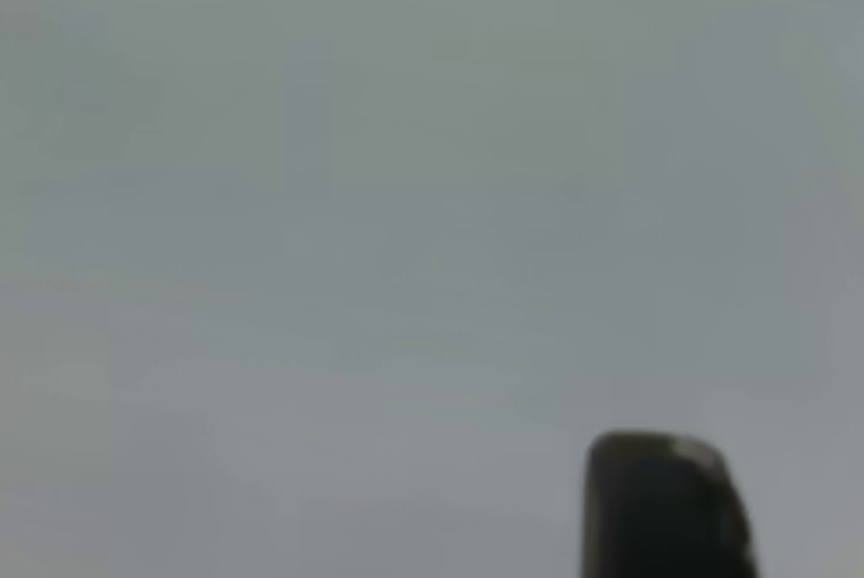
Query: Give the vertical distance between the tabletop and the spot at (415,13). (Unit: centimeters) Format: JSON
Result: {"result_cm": 0.0}
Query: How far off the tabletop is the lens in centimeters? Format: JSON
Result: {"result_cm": 46.9}
